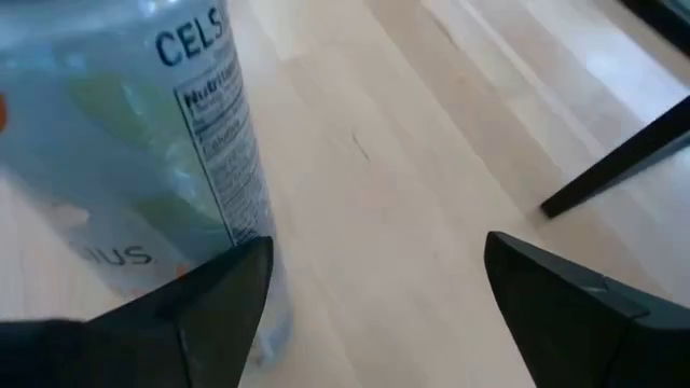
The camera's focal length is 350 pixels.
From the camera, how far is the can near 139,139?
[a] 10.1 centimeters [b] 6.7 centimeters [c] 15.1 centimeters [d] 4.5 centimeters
[b] 6.7 centimeters
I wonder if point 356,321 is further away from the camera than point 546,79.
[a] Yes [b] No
[b] No
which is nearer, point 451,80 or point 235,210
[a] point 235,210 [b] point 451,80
[a] point 235,210
